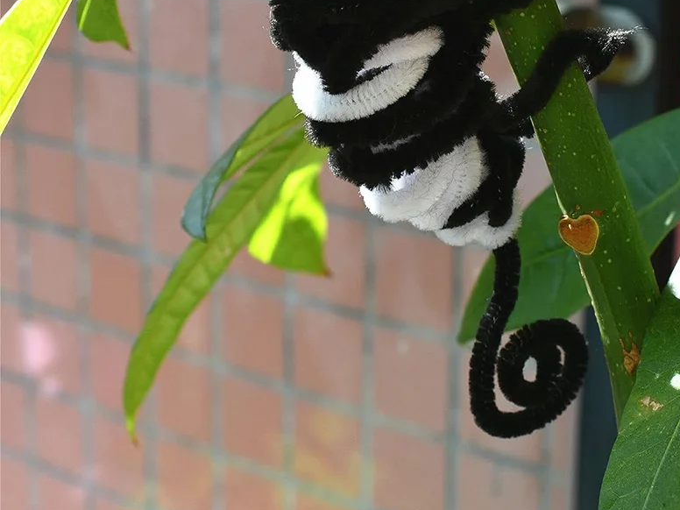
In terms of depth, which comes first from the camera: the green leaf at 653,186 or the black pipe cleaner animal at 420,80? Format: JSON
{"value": "black pipe cleaner animal"}

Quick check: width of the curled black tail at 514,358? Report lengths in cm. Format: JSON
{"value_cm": 2.5}

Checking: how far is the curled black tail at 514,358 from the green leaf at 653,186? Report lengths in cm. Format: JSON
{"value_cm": 7.4}

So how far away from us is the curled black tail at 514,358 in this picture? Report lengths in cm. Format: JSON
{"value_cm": 33.5}

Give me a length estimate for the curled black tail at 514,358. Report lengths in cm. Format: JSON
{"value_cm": 4.1}

